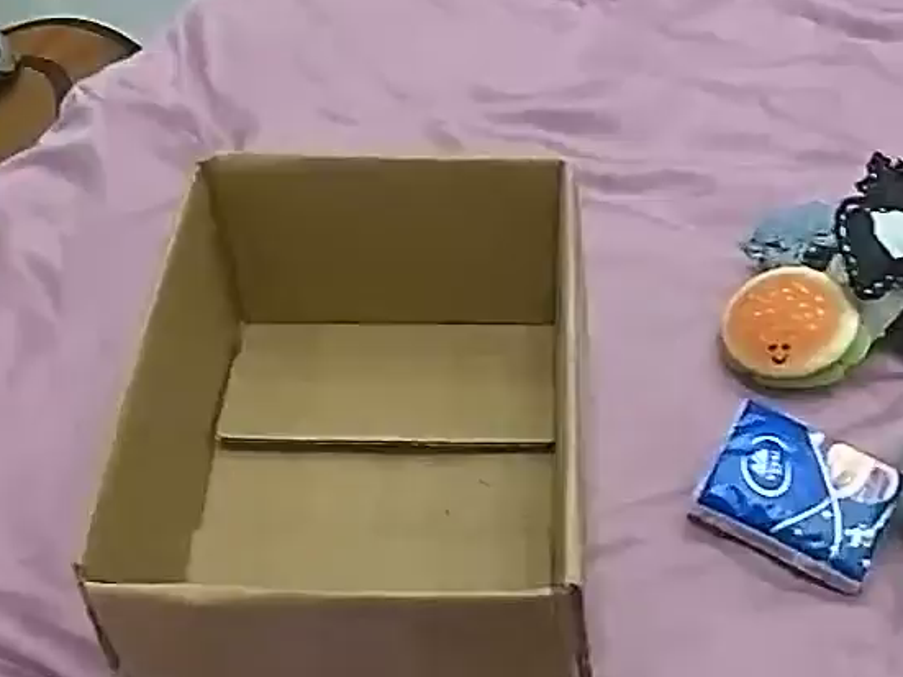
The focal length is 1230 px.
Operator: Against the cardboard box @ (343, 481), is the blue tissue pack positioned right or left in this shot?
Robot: right
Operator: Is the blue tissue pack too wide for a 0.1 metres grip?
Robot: no
